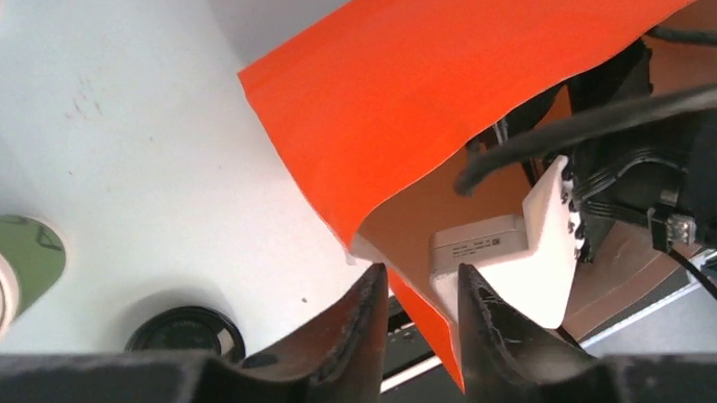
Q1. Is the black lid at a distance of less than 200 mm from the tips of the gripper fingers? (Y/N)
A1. N.

